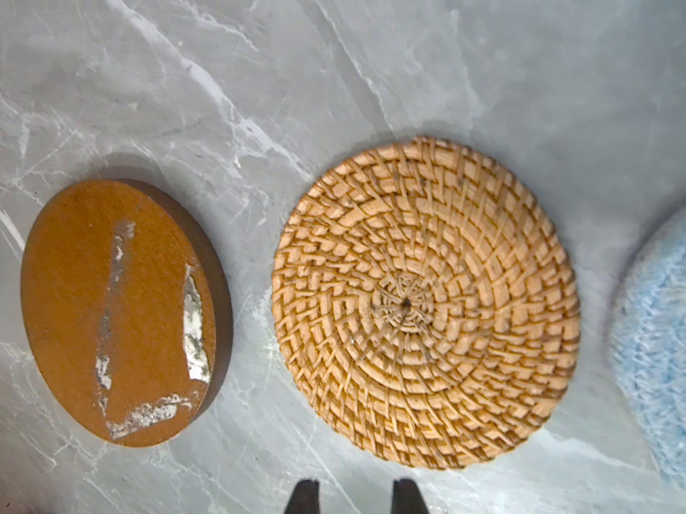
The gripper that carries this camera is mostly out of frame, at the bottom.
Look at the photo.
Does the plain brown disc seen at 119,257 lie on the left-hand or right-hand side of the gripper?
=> Left, I think.
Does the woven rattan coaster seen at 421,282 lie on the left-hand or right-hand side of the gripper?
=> Right, I think.
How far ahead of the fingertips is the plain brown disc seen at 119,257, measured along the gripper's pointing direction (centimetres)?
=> Roughly 10.6 cm.
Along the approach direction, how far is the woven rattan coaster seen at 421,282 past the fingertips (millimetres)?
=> 70 mm or so.
